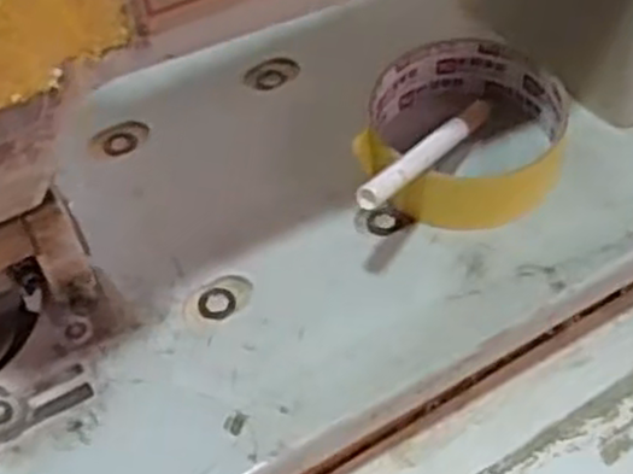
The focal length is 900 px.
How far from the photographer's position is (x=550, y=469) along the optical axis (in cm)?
35.0

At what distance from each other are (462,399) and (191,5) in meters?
0.21

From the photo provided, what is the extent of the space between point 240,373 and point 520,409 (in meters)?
0.12

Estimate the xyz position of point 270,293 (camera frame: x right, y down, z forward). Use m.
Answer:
(-0.017, 0.022, 0.346)

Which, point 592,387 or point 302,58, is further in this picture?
point 302,58

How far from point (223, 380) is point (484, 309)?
0.10 m

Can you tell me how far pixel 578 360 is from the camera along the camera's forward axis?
37.9 centimetres

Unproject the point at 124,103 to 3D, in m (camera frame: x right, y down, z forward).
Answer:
(-0.086, -0.060, 0.413)

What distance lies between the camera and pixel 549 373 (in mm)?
375

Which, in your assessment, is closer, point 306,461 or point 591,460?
point 306,461

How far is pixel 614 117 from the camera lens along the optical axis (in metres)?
0.38

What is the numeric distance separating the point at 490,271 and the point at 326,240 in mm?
66

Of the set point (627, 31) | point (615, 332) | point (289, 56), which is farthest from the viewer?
point (289, 56)

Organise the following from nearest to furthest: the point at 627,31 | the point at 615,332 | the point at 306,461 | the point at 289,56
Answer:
the point at 306,461 → the point at 627,31 → the point at 615,332 → the point at 289,56

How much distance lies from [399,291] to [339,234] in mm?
37

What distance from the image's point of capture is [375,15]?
0.44 m

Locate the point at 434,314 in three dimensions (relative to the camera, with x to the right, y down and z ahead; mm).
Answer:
(44, 29, 336)

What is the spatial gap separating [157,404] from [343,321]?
0.239 ft

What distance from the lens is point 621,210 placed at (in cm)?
35.7

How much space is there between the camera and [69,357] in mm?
334

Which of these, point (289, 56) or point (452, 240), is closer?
point (452, 240)

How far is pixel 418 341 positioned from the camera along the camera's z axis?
32.9cm

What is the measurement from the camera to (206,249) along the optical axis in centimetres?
36.5
